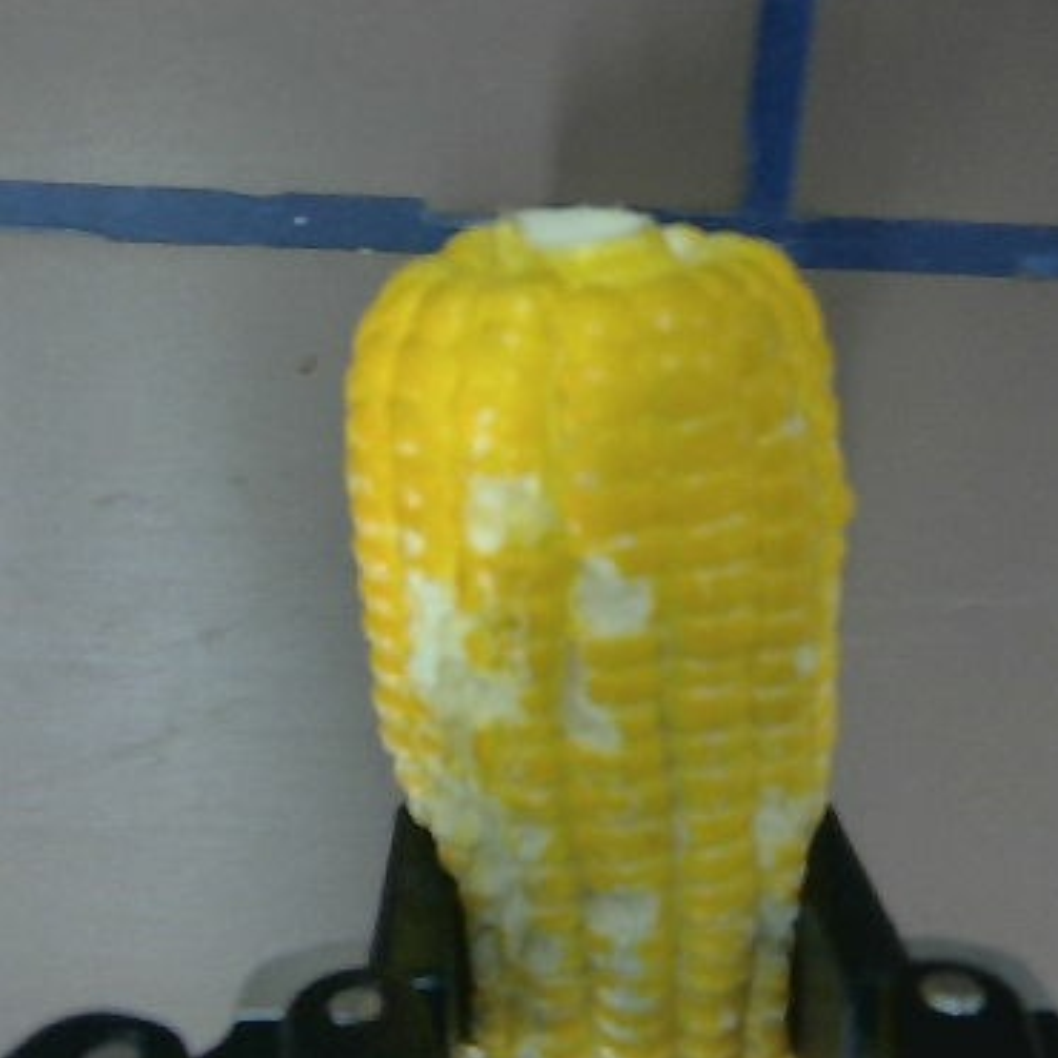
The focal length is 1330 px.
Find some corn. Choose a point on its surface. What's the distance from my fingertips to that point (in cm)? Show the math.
Where the fingertips would meet: pixel (610, 884), depth: about 16.0 cm
Corn: pixel (599, 496), depth: about 13.6 cm
Forward = object depth - fingertip depth = 13.6 - 16.0 = -2.4 cm
Right of the fingertips: about -0.3 cm
Down from the fingertips: about -4.8 cm
Total distance = sqrt(forward^2 + right^2 + down^2) = sqrt((-2.4)^2 + (-0.3)^2 + (-4.8)^2) = 5.4 cm
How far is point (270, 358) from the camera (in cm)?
23.3
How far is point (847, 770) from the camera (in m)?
0.26
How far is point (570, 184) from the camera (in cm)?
22.2
